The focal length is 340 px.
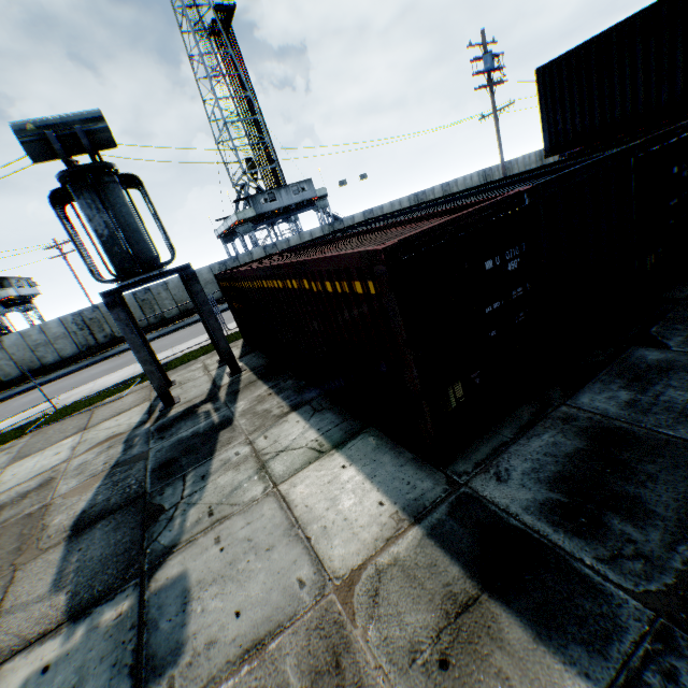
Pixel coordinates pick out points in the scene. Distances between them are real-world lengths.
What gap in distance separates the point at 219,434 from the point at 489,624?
6.16 metres

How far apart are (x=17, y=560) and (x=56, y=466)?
377cm

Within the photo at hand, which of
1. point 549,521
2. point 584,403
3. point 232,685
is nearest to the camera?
point 232,685

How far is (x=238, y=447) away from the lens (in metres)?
6.83

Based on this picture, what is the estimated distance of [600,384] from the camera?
514cm

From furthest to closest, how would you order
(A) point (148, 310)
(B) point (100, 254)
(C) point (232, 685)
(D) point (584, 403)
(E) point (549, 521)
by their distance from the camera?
(A) point (148, 310)
(B) point (100, 254)
(D) point (584, 403)
(E) point (549, 521)
(C) point (232, 685)

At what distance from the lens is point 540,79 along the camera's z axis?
486 inches

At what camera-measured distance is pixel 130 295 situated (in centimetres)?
2645

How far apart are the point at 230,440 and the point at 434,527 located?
4771 millimetres

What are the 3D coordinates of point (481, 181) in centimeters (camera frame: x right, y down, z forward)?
(1656, -1968, 4156)

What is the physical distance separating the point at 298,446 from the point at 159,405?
21.3ft

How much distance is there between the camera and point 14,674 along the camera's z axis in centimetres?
386

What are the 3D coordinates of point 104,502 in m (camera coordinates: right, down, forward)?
(-4.56, 3.02, 6.55)

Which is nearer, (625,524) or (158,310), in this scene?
(625,524)

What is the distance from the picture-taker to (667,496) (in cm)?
337

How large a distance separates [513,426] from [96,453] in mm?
9790

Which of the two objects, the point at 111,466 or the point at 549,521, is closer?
the point at 549,521

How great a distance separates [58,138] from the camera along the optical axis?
24.6 feet

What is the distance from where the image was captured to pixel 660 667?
235 cm

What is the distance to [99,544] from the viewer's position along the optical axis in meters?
5.46

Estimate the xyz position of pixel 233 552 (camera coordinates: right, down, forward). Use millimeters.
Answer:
(-1428, 2695, 4457)

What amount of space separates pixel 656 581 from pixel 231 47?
4712 cm

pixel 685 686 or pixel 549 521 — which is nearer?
pixel 685 686
